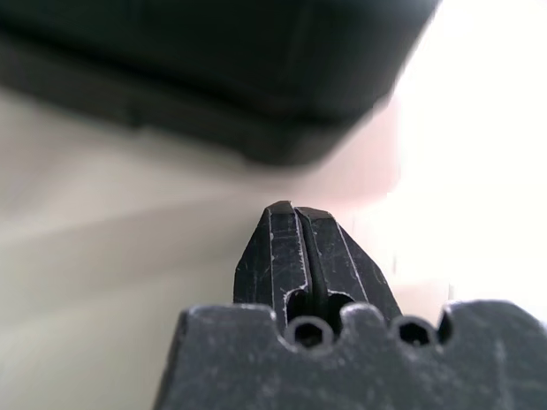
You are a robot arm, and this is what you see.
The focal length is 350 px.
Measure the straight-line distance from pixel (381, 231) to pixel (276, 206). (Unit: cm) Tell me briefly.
Straight-line distance, pixel (381, 231) to pixel (276, 206): 4.3 cm.
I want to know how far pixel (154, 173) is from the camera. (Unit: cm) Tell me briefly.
In this image, the depth of pixel (154, 173) is roughly 10.1 cm.
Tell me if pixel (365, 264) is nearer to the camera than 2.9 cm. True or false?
false
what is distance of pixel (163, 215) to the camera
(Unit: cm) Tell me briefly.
Measured from the camera, pixel (163, 215) is 9.4 cm away.
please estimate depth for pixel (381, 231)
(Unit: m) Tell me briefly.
Pixel (381, 231) sits 0.110 m from the camera.
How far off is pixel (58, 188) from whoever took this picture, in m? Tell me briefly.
Pixel (58, 188) has a depth from the camera of 0.094 m.
